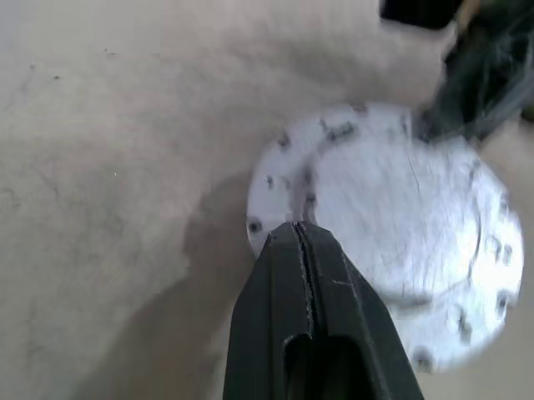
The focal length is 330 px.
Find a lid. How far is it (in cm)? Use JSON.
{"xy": [400, 225], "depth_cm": 10.8}
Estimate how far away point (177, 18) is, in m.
0.199
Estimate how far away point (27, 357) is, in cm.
10.1
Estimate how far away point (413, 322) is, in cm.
10.1
